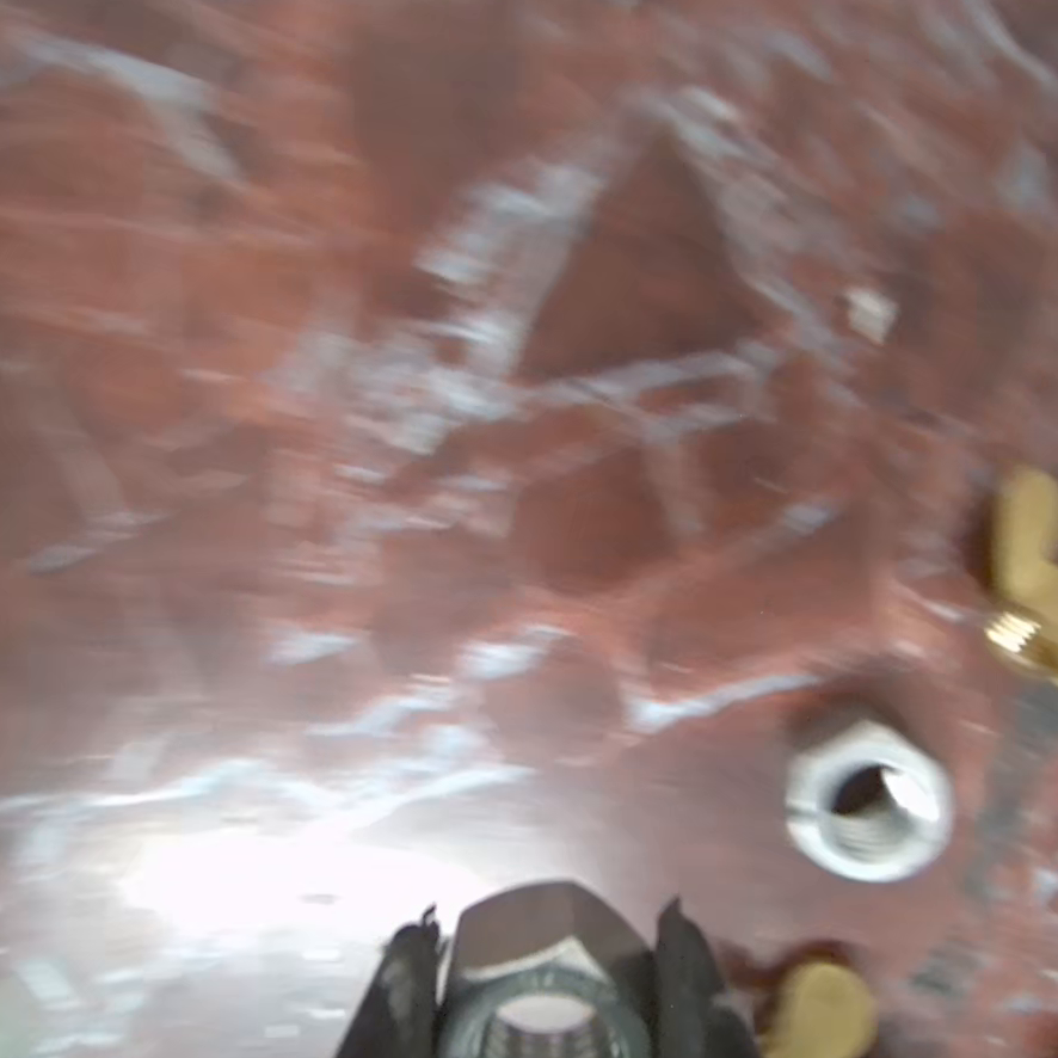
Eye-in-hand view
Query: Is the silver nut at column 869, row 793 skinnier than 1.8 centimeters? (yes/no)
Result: No.
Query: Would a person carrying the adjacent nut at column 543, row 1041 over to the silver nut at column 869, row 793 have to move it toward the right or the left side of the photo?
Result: Right.
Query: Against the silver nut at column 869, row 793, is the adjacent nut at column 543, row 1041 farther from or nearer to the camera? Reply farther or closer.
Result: Closer.
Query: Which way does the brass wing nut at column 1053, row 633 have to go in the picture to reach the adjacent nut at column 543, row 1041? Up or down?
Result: Down.
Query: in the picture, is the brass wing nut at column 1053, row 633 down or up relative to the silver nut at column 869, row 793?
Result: Up.
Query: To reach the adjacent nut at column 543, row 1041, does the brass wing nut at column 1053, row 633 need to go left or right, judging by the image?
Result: Left.
